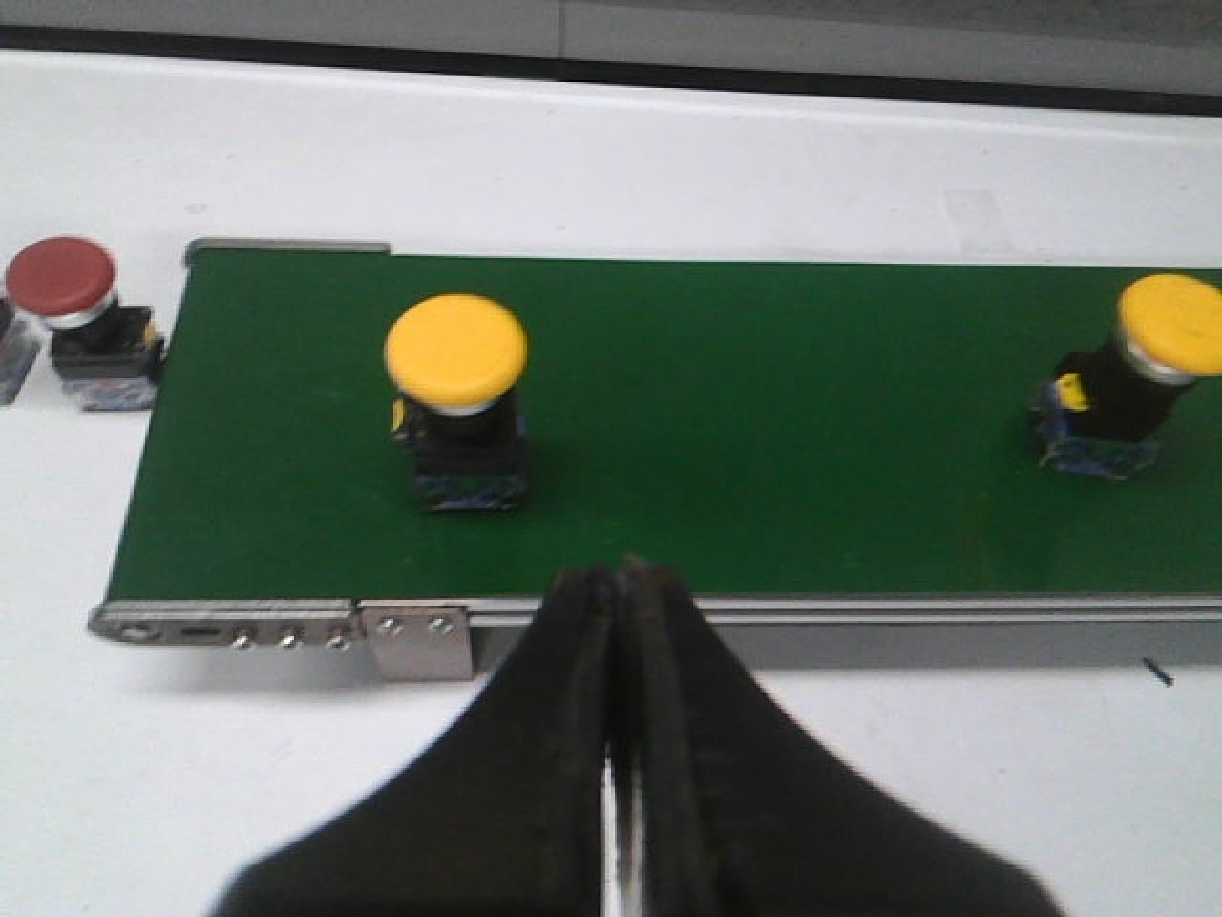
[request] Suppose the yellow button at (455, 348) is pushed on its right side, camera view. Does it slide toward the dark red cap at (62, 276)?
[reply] yes
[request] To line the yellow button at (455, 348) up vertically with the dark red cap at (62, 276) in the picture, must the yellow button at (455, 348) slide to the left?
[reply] yes
